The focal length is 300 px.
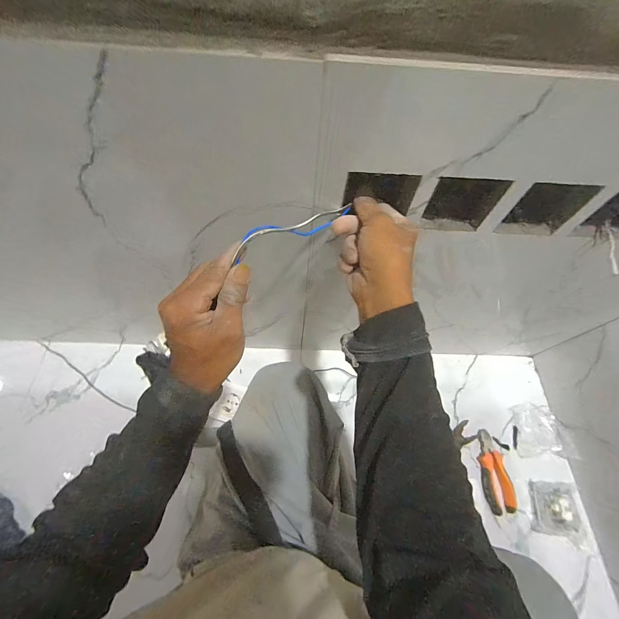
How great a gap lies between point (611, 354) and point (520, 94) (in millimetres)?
619

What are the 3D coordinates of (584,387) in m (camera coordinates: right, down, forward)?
(0.583, 0.166, 0.637)

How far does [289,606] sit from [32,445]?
2.208 feet

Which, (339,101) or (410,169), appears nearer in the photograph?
(339,101)

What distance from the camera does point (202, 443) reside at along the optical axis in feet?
2.09

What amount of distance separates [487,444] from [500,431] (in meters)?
0.06

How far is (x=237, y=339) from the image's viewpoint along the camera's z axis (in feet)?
0.88

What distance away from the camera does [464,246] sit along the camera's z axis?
90.6cm

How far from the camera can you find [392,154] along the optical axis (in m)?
0.27

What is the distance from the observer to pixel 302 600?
0.931 feet

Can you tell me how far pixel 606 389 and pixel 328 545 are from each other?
622 millimetres

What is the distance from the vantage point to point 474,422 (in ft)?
2.26

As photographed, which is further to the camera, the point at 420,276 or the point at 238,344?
the point at 420,276

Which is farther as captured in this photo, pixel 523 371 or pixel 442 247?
pixel 442 247

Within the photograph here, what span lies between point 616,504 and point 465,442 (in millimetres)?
273

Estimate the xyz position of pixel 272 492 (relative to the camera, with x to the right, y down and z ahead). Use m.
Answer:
(-0.058, 0.288, 0.471)

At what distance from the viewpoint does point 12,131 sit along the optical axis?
2.328 ft

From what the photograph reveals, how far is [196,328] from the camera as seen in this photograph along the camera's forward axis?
250 millimetres

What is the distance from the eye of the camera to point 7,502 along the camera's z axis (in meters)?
0.58

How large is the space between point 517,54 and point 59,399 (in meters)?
0.94

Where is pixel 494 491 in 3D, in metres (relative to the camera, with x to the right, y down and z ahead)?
(0.379, 0.373, 0.616)

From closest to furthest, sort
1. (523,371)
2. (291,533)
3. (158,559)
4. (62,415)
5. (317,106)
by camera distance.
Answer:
(317,106)
(291,533)
(158,559)
(62,415)
(523,371)

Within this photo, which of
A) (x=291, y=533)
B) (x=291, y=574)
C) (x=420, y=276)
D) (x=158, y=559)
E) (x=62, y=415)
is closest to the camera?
(x=291, y=574)
